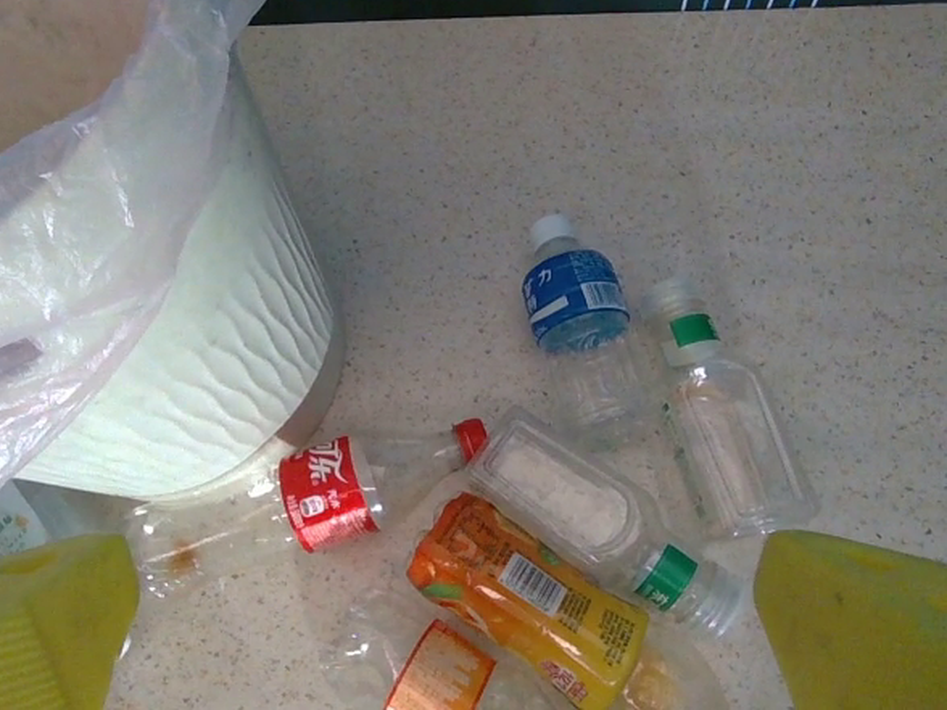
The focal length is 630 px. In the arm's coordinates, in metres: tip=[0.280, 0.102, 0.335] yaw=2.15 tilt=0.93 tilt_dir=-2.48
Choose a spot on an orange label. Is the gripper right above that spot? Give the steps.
Orange label: pixel (475, 565)
Where the gripper would land: (500, 620)
Error right in the image ≈ -0.011 m
Error up in the image ≈ 0.027 m
Image right, in the arm's axes = (cos(yaw), sin(yaw)) = (cos(2.15), sin(2.15)) = (-0.547, 0.837)
Image up, in the arm's axes = (-sin(yaw), cos(yaw)) = (-0.837, -0.547)
Move = error right · image right + error up · image up = -0.011 · (-0.547, 0.837) + 0.027 · (-0.837, -0.547) = (-0.017, -0.024) m
Target = tip + move = (0.280, 0.102) + (-0.017, -0.024) = (0.263, 0.078) m
Distance to move = √((-0.017)² + (-0.024)²) = 0.029 m
Lined up (within 0.02 m)? 0.029 ≥ 0.02, so no
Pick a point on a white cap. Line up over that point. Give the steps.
White cap: pixel (554, 226)
Where the gripper would land: (500, 620)
Error right in the image ≈ 0.051 m
Error up in the image ≈ 0.246 m
Image right, in the arm's axes = (cos(yaw), sin(yaw)) = (cos(2.15), sin(2.15)) = (-0.547, 0.837)
Image up, in the arm's axes = (-sin(yaw), cos(yaw)) = (-0.837, -0.547)
Move = error right · image right + error up · image up = 0.051 · (-0.547, 0.837) + 0.246 · (-0.837, -0.547) = (-0.234, -0.092) m
Target = tip + move = (0.280, 0.102) + (-0.234, -0.092) = (0.046, 0.010) m
Distance to move = √((-0.234)² + (-0.092)²) = 0.251 m
Lined up before the move (within 0.02 m)? 0.251 ≥ 0.02, so no
